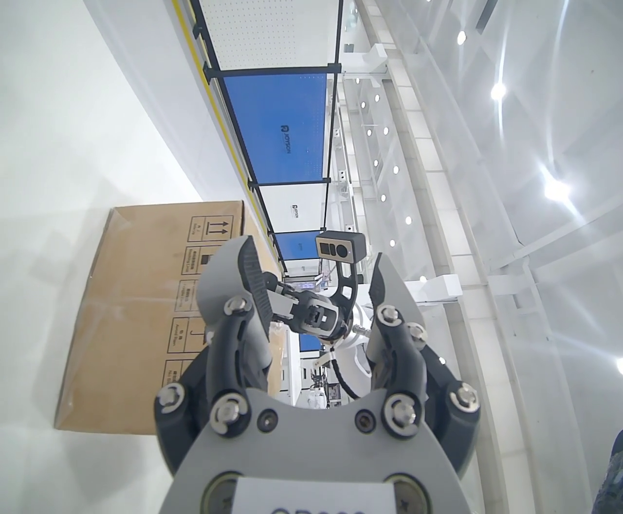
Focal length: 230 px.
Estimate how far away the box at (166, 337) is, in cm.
21.7
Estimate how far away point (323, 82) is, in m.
2.08
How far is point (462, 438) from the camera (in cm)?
6.2
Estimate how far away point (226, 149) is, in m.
2.42
